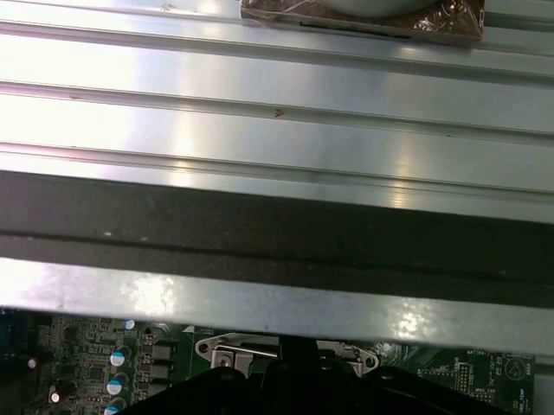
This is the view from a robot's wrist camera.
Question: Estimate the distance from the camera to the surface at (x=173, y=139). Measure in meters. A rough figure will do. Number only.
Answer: 0.22

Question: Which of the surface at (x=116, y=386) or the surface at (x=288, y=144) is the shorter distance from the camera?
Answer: surface at (x=116, y=386)

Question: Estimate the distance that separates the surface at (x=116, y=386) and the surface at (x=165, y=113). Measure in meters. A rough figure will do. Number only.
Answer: 0.16

